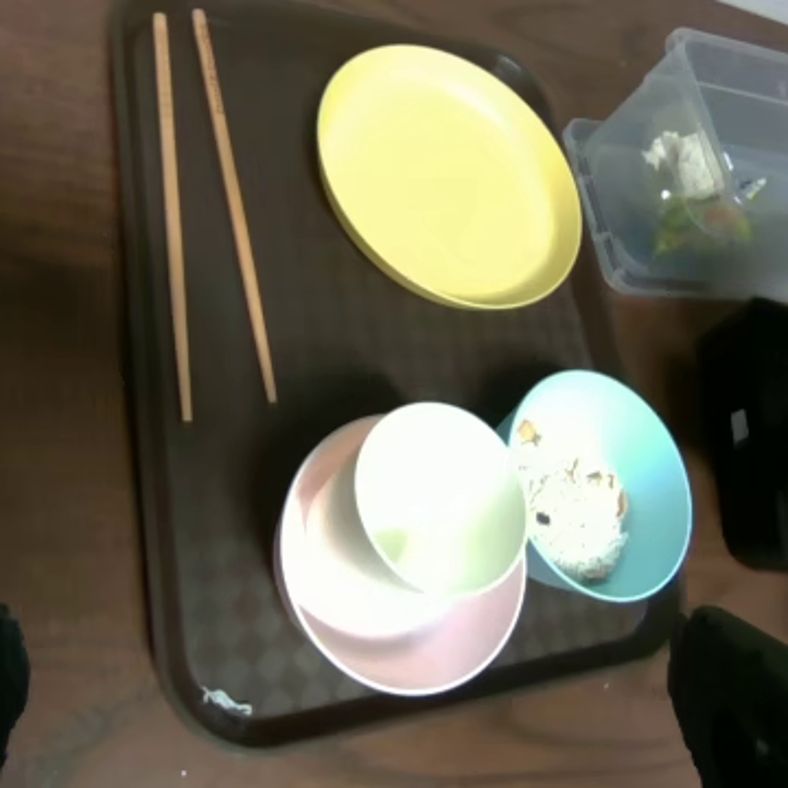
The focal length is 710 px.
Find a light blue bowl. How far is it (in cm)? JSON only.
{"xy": [583, 408], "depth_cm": 40.8}
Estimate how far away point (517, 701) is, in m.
0.361
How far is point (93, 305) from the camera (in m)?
0.335
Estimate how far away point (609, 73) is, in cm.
56.7
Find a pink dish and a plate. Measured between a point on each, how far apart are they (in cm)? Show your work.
Pink dish: at (412, 644), depth ≈ 31.5 cm
Plate: at (447, 171), depth ≈ 45.1 cm
Offset across the image ≈ 25.5 cm
Depth offset = 45.1 - 31.5 = 13.6 cm
Total distance = √(offset across the image² + depth offset²) = √(25.5² + 13.6²) = 28.9 cm
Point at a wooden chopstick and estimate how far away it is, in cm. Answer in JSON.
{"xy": [252, 303], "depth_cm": 36.5}
